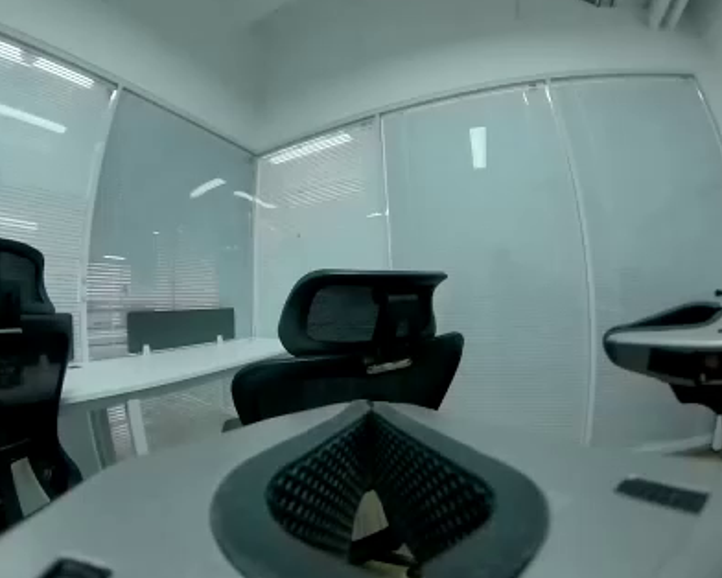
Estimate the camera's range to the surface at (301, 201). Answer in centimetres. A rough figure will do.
Its depth is about 207 cm.

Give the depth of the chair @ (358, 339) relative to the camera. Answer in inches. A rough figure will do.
The chair @ (358, 339) sits about 19 in away.

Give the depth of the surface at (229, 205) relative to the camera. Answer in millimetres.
Its depth is about 2016 mm.

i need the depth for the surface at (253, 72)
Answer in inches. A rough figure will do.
83 in or so.

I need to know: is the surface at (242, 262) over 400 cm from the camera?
no

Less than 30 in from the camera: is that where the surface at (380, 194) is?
no

